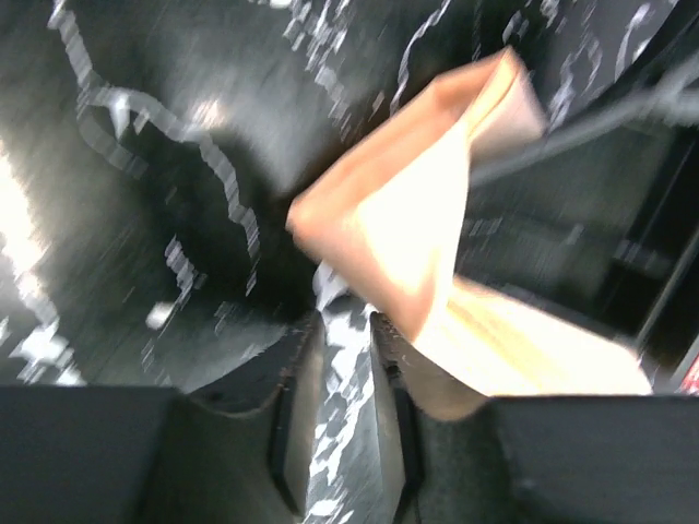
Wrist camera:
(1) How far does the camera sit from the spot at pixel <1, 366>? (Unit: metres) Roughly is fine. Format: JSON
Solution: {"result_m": 0.12}
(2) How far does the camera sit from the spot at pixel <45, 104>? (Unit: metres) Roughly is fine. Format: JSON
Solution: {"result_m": 0.10}
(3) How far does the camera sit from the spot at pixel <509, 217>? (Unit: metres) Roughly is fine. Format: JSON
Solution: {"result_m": 0.12}
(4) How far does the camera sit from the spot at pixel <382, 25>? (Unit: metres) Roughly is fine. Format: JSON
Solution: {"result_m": 0.12}
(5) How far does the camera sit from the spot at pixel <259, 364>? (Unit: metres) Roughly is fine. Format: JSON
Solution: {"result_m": 0.09}
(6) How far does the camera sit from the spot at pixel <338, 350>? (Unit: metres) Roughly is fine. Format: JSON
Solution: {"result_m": 0.16}
